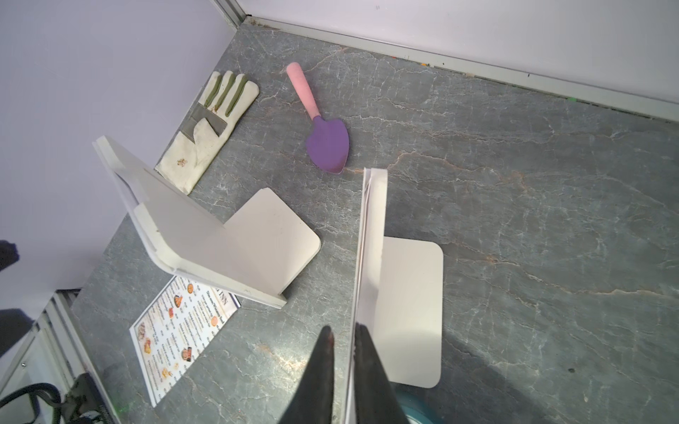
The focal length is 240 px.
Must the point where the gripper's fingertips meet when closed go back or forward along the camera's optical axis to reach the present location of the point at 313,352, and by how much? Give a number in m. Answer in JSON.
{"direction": "back", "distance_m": 0.018}

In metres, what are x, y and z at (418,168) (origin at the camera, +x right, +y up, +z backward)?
(0.107, 0.048, -0.326)

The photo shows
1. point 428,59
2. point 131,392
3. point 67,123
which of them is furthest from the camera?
point 67,123

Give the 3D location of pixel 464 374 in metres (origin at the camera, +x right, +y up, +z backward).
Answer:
(0.132, -0.168, -0.255)

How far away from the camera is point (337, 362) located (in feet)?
0.983

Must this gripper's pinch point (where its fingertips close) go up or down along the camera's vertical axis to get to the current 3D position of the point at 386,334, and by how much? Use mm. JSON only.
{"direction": "down", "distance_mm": 93}

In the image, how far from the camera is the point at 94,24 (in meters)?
0.409

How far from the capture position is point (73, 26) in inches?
15.46

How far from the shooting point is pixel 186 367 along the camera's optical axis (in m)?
0.372

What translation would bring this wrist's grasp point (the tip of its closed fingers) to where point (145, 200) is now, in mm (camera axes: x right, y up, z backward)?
(-160, 55, -98)

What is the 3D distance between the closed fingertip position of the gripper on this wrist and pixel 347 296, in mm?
229

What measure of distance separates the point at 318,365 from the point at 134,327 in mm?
539

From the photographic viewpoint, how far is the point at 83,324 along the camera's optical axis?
0.479m

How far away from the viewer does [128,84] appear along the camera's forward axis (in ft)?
1.538

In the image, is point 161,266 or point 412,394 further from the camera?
point 412,394

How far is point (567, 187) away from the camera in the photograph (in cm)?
26.4

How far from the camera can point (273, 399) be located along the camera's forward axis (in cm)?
31.6

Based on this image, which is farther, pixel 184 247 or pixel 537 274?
pixel 537 274

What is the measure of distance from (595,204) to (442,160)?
16.0cm

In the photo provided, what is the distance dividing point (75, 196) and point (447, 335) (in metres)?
0.697

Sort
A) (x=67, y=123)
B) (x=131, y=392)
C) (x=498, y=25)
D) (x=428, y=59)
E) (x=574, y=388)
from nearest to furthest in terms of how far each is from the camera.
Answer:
(x=574, y=388) < (x=498, y=25) < (x=428, y=59) < (x=131, y=392) < (x=67, y=123)

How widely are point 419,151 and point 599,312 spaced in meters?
0.242

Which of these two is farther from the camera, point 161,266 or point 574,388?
point 574,388

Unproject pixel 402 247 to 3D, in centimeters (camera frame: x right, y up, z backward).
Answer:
(7.9, -4.9, -30.4)

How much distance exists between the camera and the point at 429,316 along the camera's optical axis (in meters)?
0.275

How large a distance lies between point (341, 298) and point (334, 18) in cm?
43.2

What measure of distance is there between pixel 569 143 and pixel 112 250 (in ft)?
2.637
